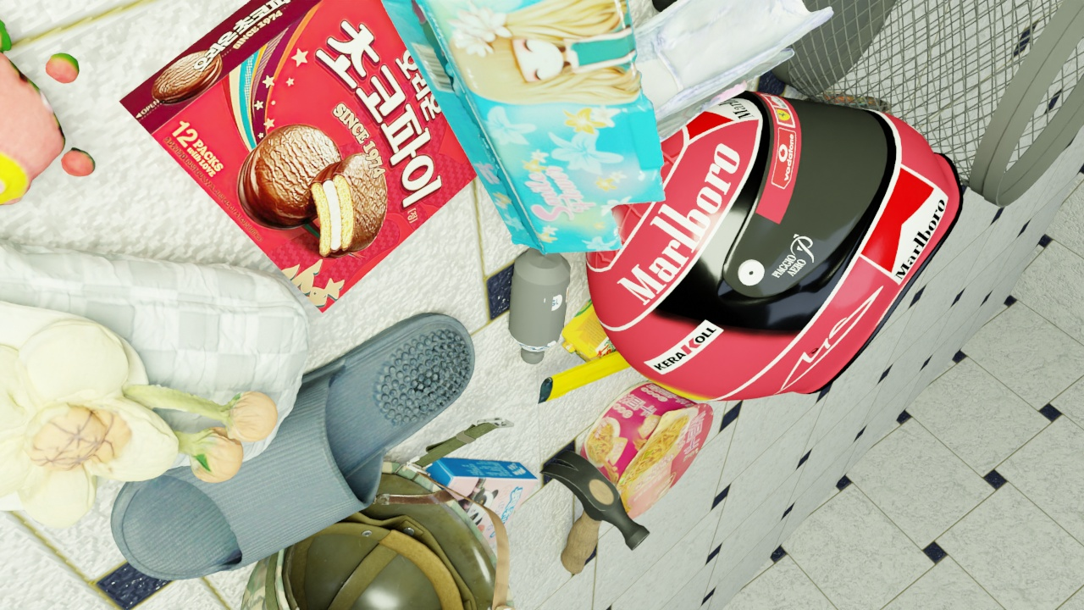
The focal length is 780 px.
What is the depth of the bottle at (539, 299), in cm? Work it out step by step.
Edges: (543, 254), (530, 364)
True span ≈ 9.0 cm
Apparent span = √((543 - 530)² + (364 - 254)²) = 111 px
Distance = focal length · true span / apparent span = 780 · 9.0 / 111 = 63.2 cm
